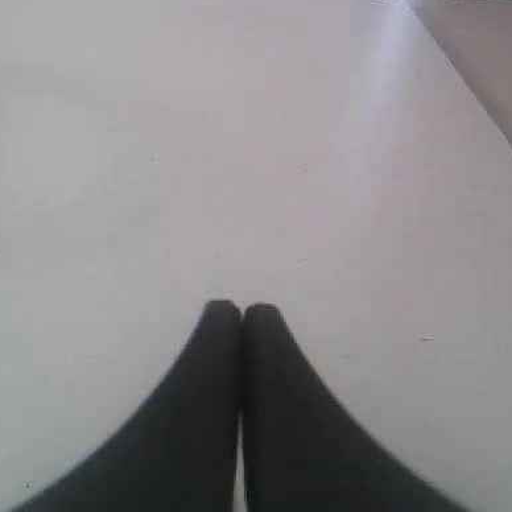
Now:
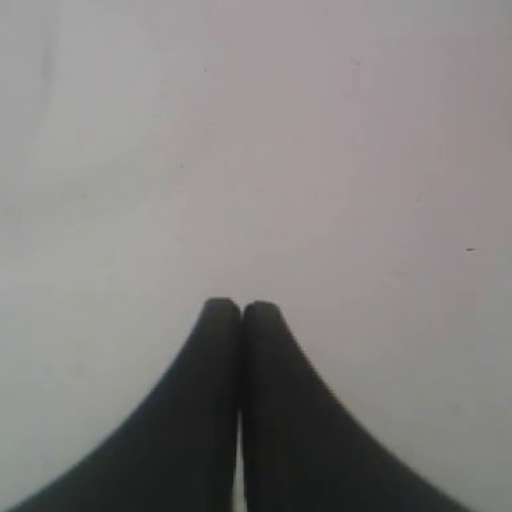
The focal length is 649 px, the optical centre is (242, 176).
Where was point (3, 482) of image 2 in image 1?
out of view
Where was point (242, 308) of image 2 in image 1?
on the gripper
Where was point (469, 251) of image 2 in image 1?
[420, 339]
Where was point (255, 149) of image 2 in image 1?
[197, 227]
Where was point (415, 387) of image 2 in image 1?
hidden
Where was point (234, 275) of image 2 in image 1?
[158, 338]
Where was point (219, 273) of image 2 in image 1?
[141, 335]
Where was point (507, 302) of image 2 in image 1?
[464, 393]
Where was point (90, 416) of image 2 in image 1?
out of view
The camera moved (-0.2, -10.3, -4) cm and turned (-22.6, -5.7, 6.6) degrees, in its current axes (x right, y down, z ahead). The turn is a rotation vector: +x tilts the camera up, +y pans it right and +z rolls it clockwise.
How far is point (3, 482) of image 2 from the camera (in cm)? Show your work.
In image 1: out of view, so can't triangulate
Depth by eye ≈ 31.8 cm
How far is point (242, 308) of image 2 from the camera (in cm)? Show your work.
In image 1: it moves with the camera, so can't triangulate
Depth by eye ≈ 10.3 cm
